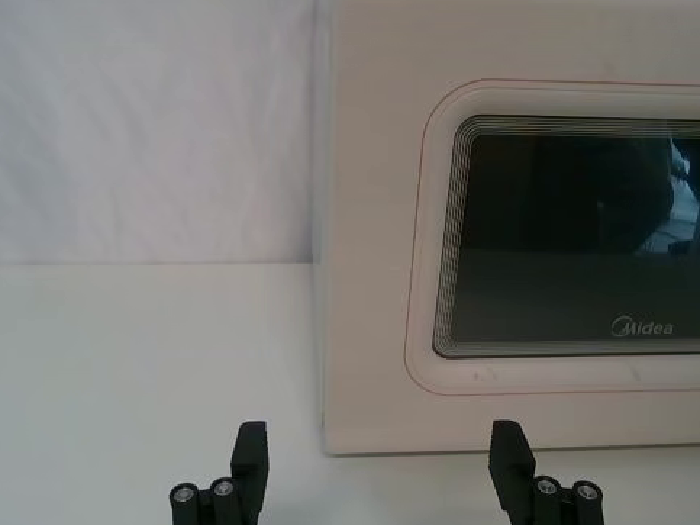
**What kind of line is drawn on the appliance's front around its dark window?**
A thin red line with rounded corners runs around the window.

**Is it more than 30 cm from the camera to the point at (151, 58)? Write 1 for yes and 0 for no.**
1

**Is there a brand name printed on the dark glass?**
Yes, the name Midea is printed on the glass.

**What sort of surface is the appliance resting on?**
A plain white surface

**Say the depth of the microwave door at (378, 183). (Unit: centimetres) Digits only.**
24.9

